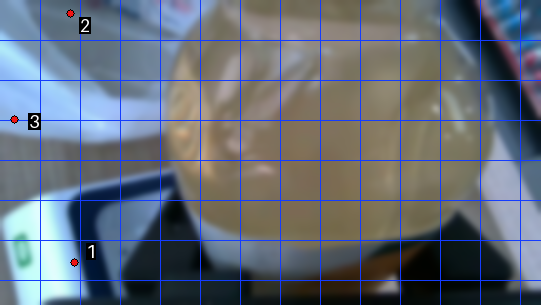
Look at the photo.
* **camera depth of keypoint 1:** 158mm
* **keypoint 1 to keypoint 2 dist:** 241mm
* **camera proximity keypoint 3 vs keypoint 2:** keypoint 3
